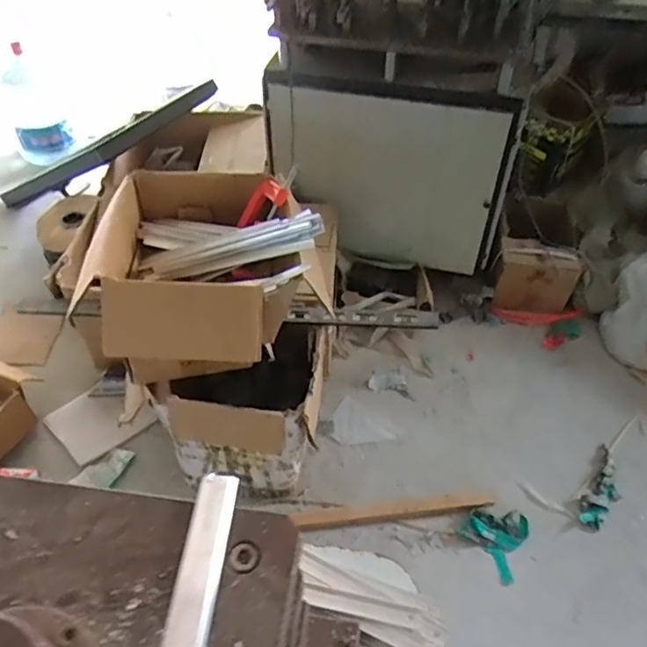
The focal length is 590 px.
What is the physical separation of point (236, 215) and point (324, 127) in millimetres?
533

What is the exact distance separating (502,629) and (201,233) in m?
1.139

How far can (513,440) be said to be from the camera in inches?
65.57

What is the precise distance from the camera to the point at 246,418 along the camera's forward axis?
135.8 centimetres

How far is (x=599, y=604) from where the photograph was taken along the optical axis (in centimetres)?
138.0

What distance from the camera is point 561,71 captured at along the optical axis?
7.275ft

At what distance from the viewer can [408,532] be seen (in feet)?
4.971

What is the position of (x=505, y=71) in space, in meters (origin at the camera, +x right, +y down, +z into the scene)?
(0.448, -0.621, 1.463)

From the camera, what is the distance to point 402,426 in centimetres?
176.0

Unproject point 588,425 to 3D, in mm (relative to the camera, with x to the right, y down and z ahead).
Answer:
(754, 291, 1687)

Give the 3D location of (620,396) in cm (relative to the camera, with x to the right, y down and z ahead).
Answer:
(87.5, 21.6, 175.0)

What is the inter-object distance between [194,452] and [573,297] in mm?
1326

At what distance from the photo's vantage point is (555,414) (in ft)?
5.553

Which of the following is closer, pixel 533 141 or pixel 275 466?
pixel 275 466

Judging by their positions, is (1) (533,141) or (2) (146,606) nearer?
(2) (146,606)

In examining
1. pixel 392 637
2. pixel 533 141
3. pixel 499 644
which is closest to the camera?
pixel 392 637

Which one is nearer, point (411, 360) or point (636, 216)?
point (411, 360)

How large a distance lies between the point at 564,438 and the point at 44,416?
1473 mm

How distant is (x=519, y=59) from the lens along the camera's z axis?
1.458m

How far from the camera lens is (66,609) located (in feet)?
0.937

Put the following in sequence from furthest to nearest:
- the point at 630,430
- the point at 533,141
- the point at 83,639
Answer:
the point at 533,141 → the point at 630,430 → the point at 83,639

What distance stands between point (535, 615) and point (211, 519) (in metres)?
1.305

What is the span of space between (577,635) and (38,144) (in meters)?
2.676
